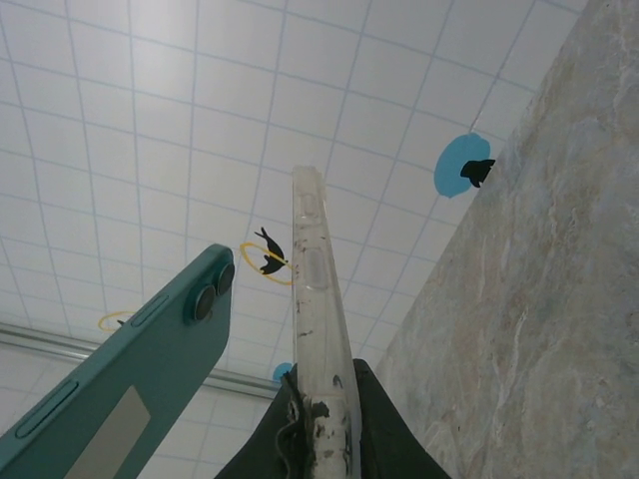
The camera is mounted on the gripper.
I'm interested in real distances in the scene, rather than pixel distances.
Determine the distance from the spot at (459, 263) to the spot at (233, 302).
~15.3 in
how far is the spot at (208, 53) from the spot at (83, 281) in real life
It's about 18.7 in.
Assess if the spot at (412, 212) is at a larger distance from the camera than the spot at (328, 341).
Yes
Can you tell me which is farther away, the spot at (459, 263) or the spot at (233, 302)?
The spot at (233, 302) sits farther back.
